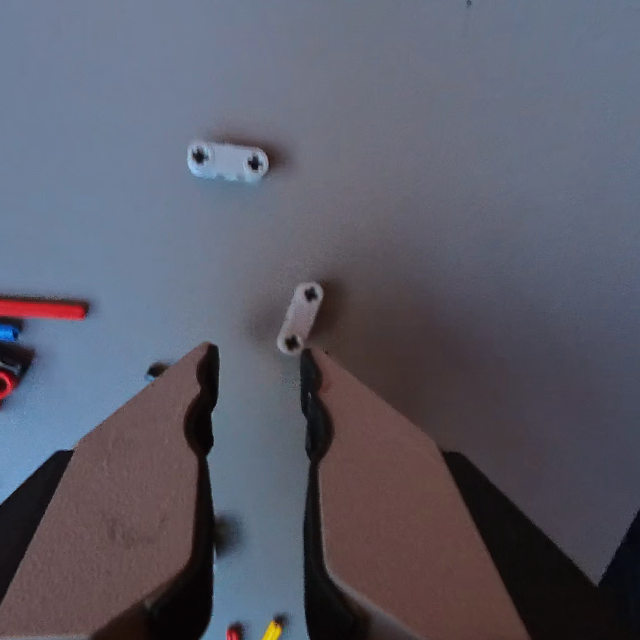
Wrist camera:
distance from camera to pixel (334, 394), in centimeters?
11.0 centimeters
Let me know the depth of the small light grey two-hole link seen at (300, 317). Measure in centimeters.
16.2 centimeters
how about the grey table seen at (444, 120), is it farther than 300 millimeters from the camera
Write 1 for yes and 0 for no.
0
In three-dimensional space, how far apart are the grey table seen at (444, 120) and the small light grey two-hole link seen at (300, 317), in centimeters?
7.8 centimeters
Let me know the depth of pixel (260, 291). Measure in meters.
0.166 meters
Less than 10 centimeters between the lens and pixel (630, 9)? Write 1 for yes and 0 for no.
0
